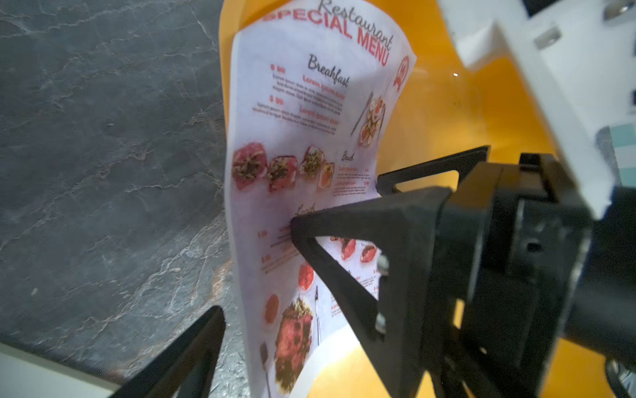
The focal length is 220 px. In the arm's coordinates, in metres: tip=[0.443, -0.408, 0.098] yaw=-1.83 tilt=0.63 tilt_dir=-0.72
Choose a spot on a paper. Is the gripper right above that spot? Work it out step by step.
Paper: pixel (323, 60)
Where the gripper would land: (298, 287)
Error right in the image ≈ 0.003 m
Error up in the image ≈ 0.114 m
Image right, in the arm's axes = (cos(yaw), sin(yaw)) = (cos(-1.83), sin(-1.83)) = (-0.256, -0.967)
Image up, in the arm's axes = (-sin(yaw), cos(yaw)) = (0.967, -0.256)
Move = error right × image right + error up × image up = 0.003 × (-0.256, -0.967) + 0.114 × (0.967, -0.256) = (0.109, -0.032) m
Goal = tip + move = (0.443, -0.408) + (0.109, -0.032) = (0.552, -0.440) m
Distance to move = √(0.109² + (-0.032)²) = 0.114 m
Lined up (within 0.02 m)? 0.114 ≥ 0.02, so no
